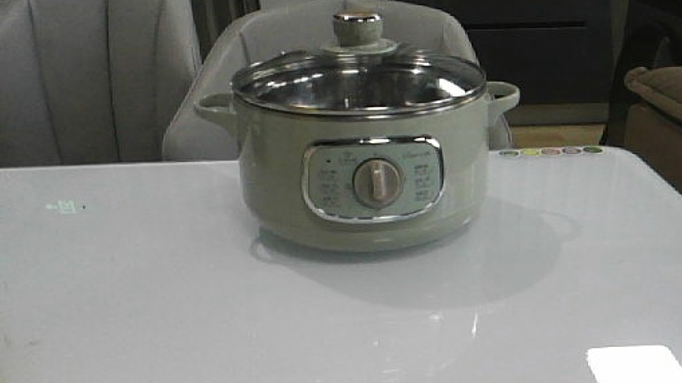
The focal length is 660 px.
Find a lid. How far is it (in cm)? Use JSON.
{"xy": [365, 77], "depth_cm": 60.8}
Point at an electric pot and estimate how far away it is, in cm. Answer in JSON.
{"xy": [362, 134], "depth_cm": 53.4}
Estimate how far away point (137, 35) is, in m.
1.29
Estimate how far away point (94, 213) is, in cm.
69.8
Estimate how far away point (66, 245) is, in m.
0.64
